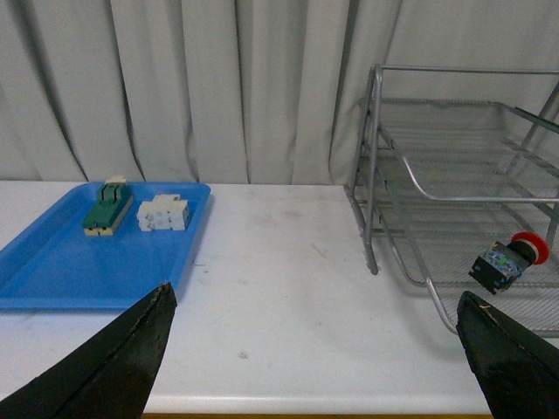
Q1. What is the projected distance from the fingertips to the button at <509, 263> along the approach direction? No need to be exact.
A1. About 20 centimetres.

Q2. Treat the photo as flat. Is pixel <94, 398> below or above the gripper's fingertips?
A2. Below.

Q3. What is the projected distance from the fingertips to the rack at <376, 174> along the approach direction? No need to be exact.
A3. About 39 centimetres.

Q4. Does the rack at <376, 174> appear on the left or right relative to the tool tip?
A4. Right.

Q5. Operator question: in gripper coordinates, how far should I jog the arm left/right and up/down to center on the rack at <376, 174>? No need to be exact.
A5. 13 centimetres to the right / 13 centimetres down.

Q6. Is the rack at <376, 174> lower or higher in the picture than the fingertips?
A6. Higher.

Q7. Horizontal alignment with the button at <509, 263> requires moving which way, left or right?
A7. Right.

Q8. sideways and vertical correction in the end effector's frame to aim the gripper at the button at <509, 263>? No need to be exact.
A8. 22 centimetres to the right / 15 centimetres down.

